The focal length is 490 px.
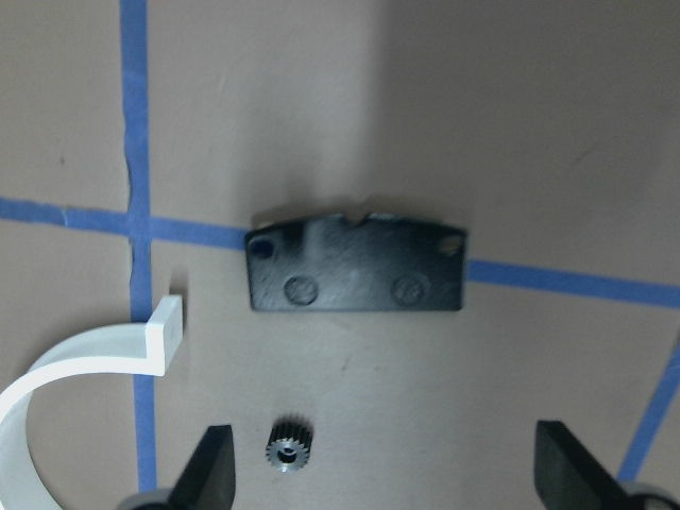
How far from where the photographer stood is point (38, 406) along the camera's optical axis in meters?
0.247

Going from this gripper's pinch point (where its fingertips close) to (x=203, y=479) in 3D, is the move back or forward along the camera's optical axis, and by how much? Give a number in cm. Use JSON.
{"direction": "back", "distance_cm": 4.4}

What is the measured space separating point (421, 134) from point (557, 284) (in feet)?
0.284

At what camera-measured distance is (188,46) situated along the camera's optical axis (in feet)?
0.593

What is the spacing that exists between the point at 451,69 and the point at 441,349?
0.118 metres

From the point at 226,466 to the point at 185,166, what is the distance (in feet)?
0.382

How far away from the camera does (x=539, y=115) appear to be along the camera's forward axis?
0.184 m

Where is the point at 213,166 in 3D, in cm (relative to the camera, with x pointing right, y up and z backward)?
(-5.2, 3.6, -19.7)

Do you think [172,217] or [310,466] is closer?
[172,217]

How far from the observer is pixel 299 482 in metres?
0.257

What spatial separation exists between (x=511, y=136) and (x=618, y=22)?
0.167ft

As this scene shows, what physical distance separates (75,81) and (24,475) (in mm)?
203

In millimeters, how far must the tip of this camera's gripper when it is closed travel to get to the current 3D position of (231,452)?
48

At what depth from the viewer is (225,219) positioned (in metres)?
0.205

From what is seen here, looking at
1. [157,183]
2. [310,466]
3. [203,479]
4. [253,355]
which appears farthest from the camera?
[310,466]

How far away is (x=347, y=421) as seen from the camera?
0.240 meters

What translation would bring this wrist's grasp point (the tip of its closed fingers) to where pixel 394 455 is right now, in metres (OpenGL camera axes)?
(0.014, -0.042, -0.086)

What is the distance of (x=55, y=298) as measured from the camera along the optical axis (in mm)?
223

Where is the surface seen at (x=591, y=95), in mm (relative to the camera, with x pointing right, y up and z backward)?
(91, 59, -180)

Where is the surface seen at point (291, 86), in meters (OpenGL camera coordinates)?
(-0.019, 0.064, -0.185)

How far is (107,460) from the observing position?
25.8 cm

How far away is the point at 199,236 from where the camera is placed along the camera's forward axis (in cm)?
20.9

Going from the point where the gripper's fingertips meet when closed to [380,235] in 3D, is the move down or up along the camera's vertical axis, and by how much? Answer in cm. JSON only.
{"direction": "up", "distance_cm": 6.6}

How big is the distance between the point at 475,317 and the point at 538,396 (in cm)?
5.3

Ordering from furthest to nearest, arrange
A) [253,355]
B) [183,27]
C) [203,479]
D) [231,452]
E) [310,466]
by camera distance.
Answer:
[310,466] → [253,355] → [183,27] → [231,452] → [203,479]

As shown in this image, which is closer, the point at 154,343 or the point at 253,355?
the point at 154,343
